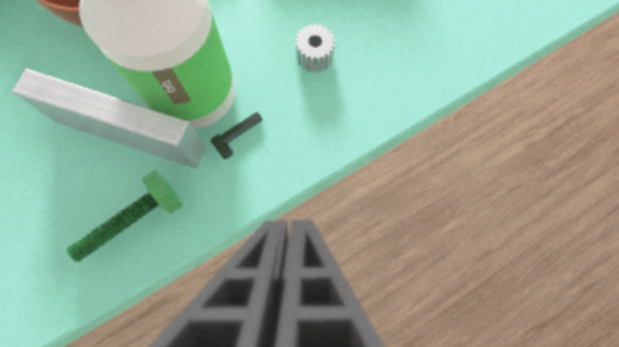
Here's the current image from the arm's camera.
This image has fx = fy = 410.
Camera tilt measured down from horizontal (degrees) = 74 degrees
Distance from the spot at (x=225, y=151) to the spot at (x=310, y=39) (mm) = 103mm
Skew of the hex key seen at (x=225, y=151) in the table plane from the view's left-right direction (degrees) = 37 degrees
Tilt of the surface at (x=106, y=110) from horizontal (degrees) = 0 degrees
